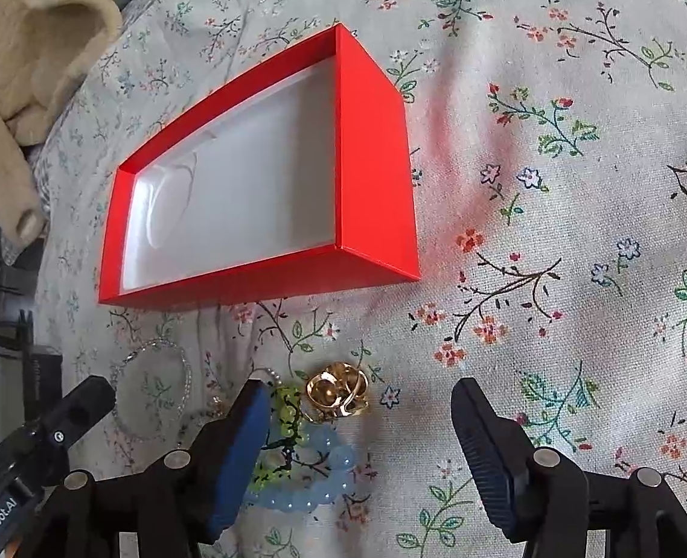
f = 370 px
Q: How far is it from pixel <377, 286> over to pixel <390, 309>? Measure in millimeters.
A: 11 mm
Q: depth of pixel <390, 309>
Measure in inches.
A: 5.8 in
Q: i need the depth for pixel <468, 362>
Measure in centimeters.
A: 13.4 cm
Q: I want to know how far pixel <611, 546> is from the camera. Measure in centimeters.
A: 4.9 cm
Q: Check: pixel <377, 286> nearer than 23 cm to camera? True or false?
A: true
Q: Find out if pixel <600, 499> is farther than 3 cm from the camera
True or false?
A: true
